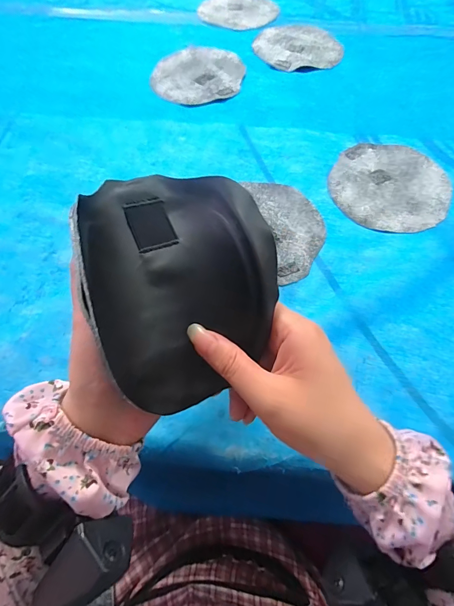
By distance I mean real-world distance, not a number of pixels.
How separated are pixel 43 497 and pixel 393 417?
27.5 cm

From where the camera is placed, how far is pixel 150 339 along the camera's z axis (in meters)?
0.195

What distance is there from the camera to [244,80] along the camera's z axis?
0.528 metres

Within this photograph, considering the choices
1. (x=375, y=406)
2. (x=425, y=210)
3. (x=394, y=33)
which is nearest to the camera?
(x=375, y=406)

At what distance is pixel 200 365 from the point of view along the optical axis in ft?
0.707

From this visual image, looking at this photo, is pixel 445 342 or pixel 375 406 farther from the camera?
pixel 445 342

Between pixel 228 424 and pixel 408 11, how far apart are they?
0.780 metres

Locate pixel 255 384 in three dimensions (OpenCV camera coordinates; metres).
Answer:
(0.016, 0.045, 0.192)

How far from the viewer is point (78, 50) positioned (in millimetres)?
582

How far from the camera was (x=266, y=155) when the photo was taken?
455mm

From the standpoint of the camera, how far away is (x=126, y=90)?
20.80 inches

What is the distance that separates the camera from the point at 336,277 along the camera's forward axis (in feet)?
1.227

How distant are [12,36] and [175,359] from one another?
73.8 centimetres

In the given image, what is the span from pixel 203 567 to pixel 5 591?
21.3 cm

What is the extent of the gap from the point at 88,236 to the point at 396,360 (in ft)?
0.972

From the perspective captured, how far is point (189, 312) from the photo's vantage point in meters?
0.213

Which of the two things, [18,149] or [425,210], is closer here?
[425,210]

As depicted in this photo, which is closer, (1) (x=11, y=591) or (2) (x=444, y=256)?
(1) (x=11, y=591)

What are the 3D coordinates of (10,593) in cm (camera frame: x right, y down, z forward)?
(-13.5, 18.1, 21.4)

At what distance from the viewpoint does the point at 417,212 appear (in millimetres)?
410

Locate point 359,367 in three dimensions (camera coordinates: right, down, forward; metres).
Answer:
(0.126, 0.062, 0.328)

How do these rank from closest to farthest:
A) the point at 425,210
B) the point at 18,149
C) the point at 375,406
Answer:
the point at 375,406 < the point at 425,210 < the point at 18,149

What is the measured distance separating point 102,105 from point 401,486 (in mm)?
587
